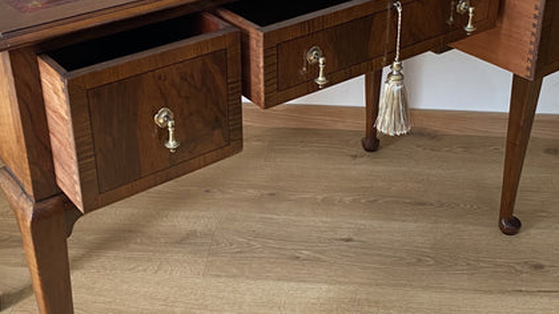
Depth reading at the drawer front at pixel (x=362, y=32) (m)?
1.98
depth from camera for the cabriole leg at pixel (x=55, y=304)
In m, please.
1.94
Is the point at (x=16, y=83) farther from the camera than the cream tassel at pixel (x=394, y=95), or is it the other way around?
cream tassel at pixel (x=394, y=95)
Find the distance between the walnut desk at pixel (x=229, y=24) and the camera. In m, please.
1.89
Which has the larger distance to the camera, the point at (x=443, y=194) or the point at (x=136, y=85)?
point at (x=443, y=194)
